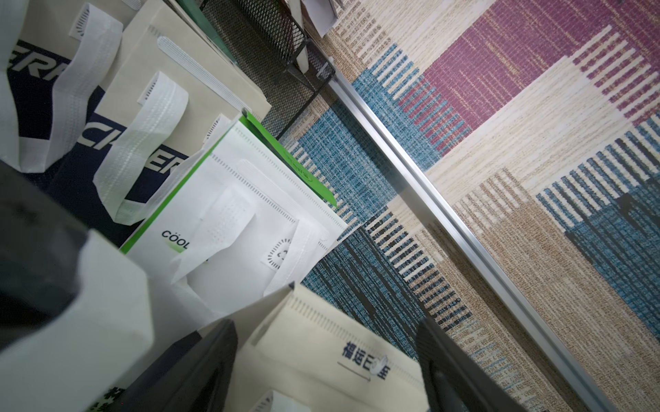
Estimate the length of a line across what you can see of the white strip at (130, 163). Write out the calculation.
Physical span ≈ 11.8 cm
Edge pixels: (109, 214), (167, 77)
Span in the image = √((167 − 109)² + (214 − 77)²) = 149 px
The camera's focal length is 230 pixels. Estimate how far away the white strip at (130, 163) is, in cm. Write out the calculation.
Distance from the camera = focal length × physical span / span in the image = 230 × 11.8 / 149 = 18.2 cm
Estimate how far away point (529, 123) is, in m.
0.380
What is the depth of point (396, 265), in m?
0.460
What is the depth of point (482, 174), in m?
0.406
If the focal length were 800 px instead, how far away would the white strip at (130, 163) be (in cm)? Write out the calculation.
Distance from the camera = focal length × physical span / span in the image = 800 × 11.8 / 149 = 63.4 cm
